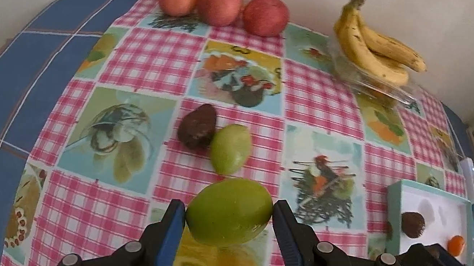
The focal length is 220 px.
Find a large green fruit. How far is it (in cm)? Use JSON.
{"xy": [231, 211], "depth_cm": 10.6}
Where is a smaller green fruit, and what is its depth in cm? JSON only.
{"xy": [231, 146], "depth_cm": 19.9}
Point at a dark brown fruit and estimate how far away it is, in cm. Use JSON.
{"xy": [197, 128], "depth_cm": 20.9}
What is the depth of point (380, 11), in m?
0.301
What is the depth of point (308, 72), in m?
0.317
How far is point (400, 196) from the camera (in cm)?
20.9
